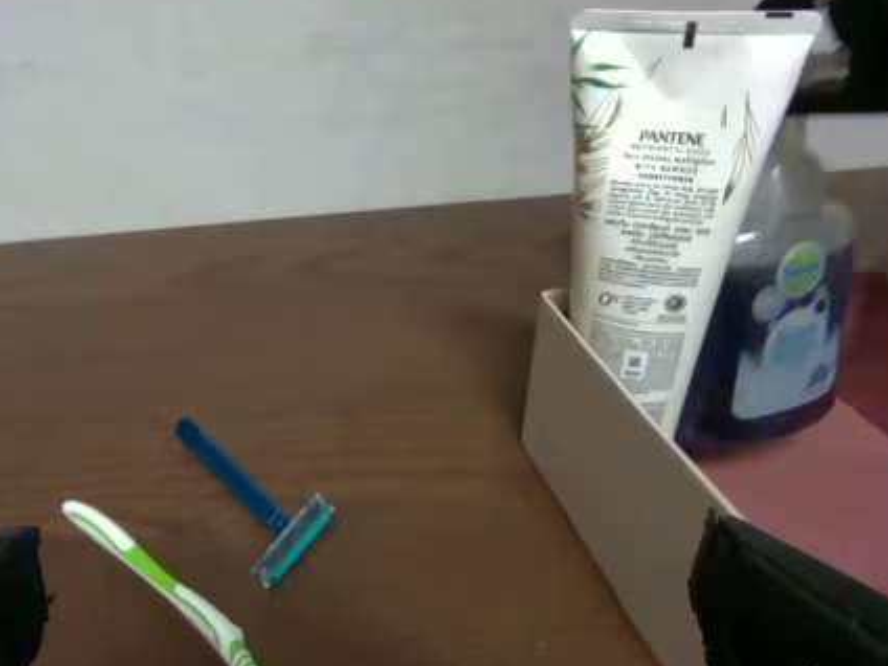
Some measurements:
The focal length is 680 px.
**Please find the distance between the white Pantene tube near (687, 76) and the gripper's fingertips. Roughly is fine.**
20 centimetres

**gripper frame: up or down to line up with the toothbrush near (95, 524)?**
down

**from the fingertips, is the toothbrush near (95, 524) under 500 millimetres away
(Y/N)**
Y

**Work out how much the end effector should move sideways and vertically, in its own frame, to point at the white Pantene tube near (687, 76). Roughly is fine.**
11 centimetres right, 5 centimetres up

